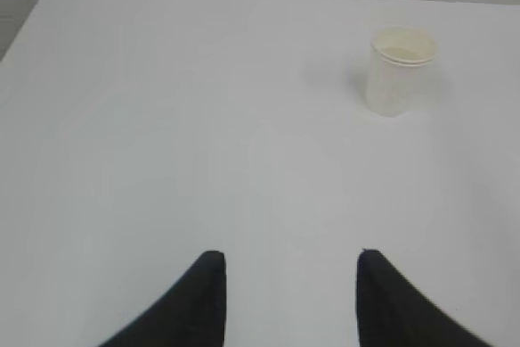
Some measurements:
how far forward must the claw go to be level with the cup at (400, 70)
About 38.3 cm
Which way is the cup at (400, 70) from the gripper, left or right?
Right
